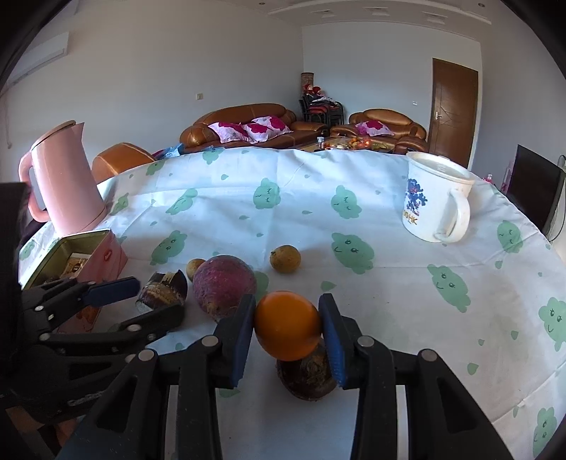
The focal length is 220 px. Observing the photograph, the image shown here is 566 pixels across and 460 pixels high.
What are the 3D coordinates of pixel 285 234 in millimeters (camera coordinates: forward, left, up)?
(254, 0, 10)

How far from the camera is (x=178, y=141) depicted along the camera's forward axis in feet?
7.432

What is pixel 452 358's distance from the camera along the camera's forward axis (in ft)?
0.383

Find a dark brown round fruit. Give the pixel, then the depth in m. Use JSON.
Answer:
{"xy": [307, 377], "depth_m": 0.108}

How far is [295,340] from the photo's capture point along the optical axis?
94mm

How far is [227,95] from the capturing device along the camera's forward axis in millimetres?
2519

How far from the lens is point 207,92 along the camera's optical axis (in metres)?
2.267

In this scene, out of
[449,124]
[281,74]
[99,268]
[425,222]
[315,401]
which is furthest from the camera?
[281,74]

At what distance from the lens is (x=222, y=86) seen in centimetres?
238.6

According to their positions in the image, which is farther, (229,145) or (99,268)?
(229,145)

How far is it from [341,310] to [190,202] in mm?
290

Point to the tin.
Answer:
[71, 244]

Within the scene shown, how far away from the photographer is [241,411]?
10.7 centimetres

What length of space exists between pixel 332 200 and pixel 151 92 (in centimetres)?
270.1

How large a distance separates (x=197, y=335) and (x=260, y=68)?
3.945m

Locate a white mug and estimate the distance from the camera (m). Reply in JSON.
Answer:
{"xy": [437, 198], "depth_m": 0.199}

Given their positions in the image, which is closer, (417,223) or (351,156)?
(417,223)

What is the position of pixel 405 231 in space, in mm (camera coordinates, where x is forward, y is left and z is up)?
(255, -158, 16)

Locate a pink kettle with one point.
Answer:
(64, 184)

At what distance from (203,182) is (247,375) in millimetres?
323

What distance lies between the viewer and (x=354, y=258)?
0.216 metres
